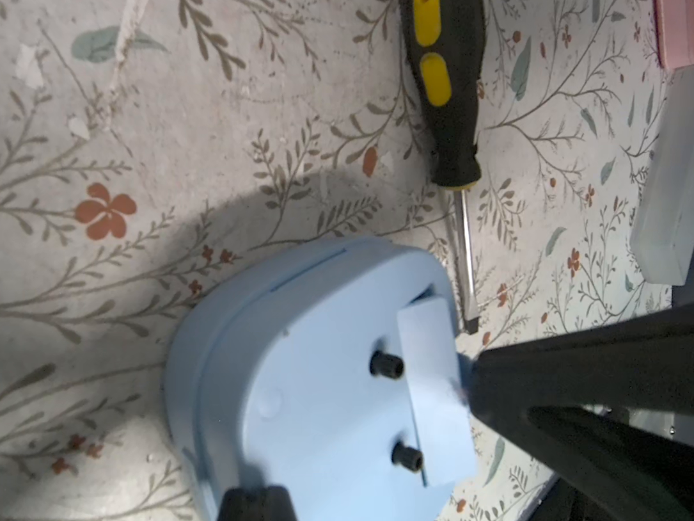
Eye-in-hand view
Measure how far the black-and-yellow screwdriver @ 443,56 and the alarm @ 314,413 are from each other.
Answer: 12.9 cm
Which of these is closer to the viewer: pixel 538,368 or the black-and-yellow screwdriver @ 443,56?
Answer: pixel 538,368
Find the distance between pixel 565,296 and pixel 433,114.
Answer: 18.9 cm
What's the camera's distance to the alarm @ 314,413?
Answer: 9.8 cm
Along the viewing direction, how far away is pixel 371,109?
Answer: 16.5 cm
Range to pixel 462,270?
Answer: 21.9 cm
